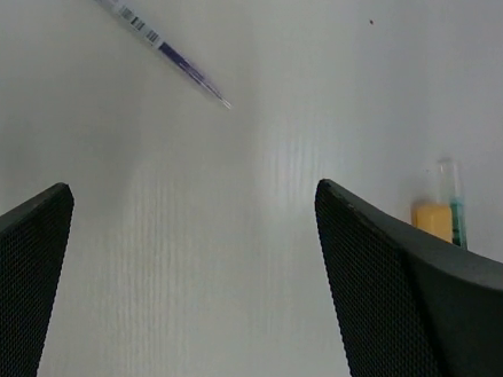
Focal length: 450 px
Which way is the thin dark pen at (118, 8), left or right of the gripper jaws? left
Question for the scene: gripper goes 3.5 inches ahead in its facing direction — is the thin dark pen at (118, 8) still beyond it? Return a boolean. True
